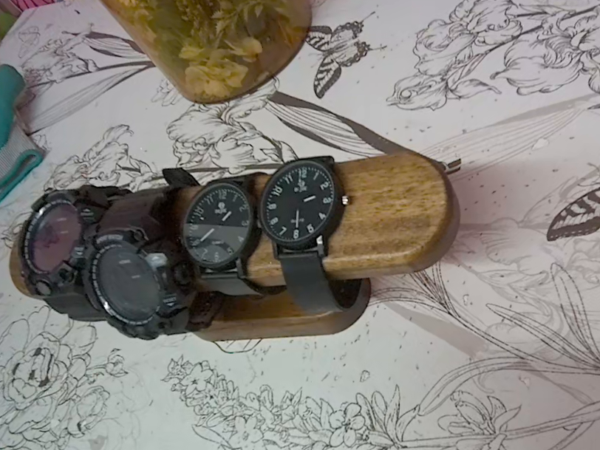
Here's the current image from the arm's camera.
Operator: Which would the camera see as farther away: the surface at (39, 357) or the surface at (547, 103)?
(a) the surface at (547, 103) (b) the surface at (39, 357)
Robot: (b) the surface at (39, 357)
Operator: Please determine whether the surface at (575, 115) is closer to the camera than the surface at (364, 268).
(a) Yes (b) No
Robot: (b) No
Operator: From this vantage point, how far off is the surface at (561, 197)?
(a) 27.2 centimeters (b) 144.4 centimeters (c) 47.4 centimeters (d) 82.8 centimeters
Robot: (a) 27.2 centimeters
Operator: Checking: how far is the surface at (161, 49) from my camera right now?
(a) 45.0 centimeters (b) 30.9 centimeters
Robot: (a) 45.0 centimeters
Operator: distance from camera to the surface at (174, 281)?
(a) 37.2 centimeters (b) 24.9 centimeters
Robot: (b) 24.9 centimeters
